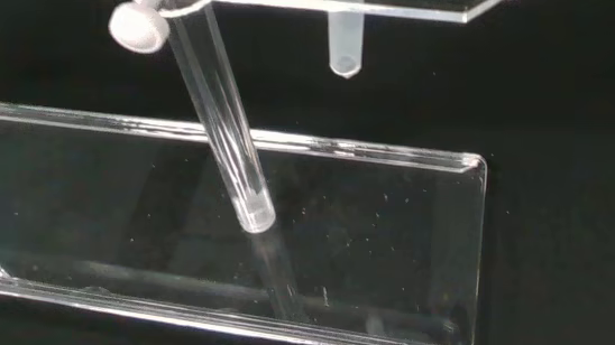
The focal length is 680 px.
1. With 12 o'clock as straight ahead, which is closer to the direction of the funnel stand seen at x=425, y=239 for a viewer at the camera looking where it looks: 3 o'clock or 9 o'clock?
3 o'clock
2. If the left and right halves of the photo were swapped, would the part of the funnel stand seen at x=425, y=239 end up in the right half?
no
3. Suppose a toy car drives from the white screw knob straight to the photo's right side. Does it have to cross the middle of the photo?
yes
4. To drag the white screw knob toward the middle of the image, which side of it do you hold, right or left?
right
